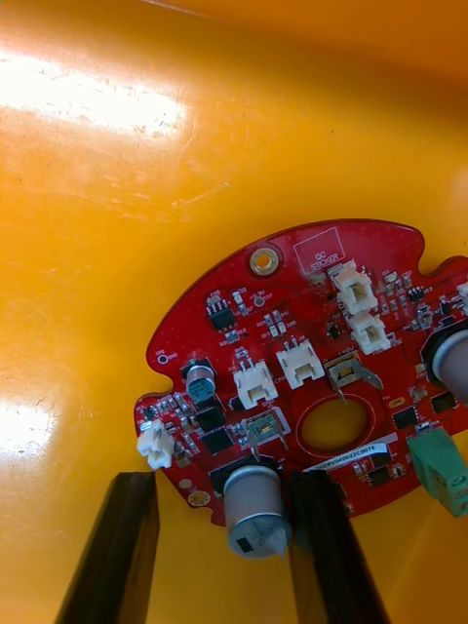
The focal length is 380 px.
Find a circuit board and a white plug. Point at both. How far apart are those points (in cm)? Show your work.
Circuit board: at (273, 332), depth ≈ 8.6 cm
White plug: at (156, 445), depth ≈ 8.8 cm
Offset in the image plane ≈ 3.7 cm
Depth offset = 8.8 - 8.6 = 0.2 cm
Straight-line distance = √(offset in the image plane² + depth offset²) = √(3.7² + 0.2²) = 3.7 cm
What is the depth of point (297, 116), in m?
0.086
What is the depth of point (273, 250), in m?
0.078
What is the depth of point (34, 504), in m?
0.113
